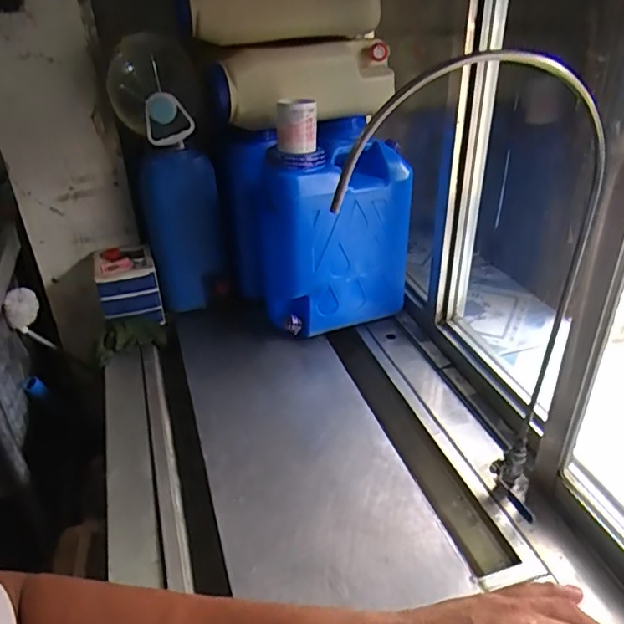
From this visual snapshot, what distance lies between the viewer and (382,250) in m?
1.222

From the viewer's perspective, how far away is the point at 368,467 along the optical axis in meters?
0.938

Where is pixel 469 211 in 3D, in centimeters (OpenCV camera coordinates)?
(32.2, -20.6, 113.1)

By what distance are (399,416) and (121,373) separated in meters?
0.600

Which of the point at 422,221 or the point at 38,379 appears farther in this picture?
the point at 422,221

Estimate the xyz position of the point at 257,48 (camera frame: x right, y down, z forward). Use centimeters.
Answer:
(-11.9, -57.4, 120.4)

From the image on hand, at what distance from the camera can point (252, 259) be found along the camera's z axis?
1.320 metres

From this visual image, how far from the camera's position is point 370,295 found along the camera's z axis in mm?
1255

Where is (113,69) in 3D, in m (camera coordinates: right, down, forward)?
(-0.415, -0.508, 1.158)

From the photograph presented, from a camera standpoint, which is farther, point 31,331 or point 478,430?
point 31,331

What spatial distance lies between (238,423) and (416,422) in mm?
339

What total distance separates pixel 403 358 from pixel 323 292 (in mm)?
232

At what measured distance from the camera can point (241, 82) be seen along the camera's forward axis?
1136 mm

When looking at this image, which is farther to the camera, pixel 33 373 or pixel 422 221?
pixel 422 221

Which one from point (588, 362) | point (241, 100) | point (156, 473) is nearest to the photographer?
point (588, 362)

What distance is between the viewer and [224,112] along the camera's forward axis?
1146 mm

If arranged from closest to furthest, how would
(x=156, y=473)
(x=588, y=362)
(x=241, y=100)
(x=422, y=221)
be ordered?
(x=588, y=362) → (x=156, y=473) → (x=241, y=100) → (x=422, y=221)

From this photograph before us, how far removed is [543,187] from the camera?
1419 mm

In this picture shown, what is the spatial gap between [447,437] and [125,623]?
2.604 ft

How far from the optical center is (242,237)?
1259 mm

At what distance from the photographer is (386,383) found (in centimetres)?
116.9

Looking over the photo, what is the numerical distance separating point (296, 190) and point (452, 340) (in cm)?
47.8

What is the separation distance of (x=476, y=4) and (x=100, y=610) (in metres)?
0.992
